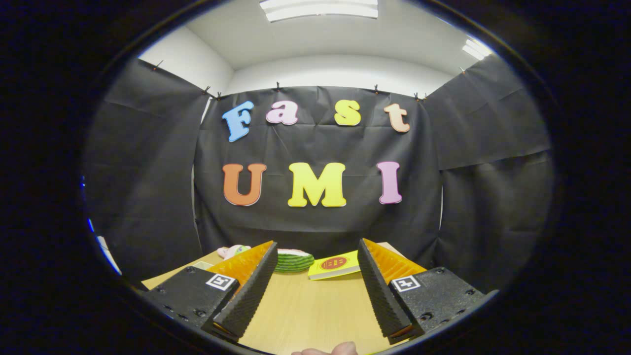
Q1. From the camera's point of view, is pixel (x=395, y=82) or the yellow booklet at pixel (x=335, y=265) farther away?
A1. pixel (x=395, y=82)

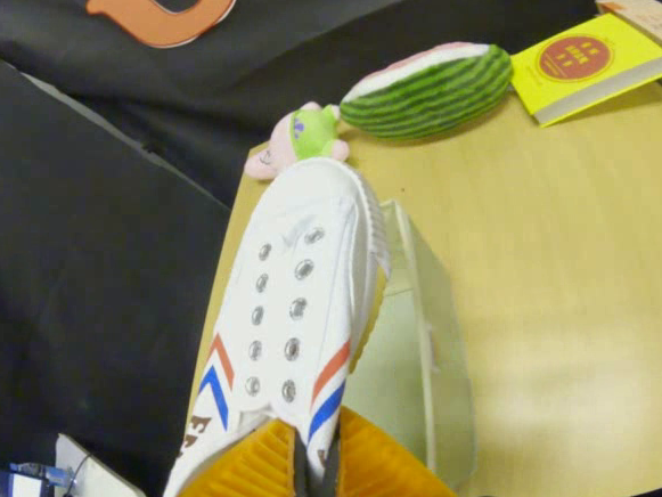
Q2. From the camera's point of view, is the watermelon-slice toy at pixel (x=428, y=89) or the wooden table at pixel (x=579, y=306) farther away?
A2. the watermelon-slice toy

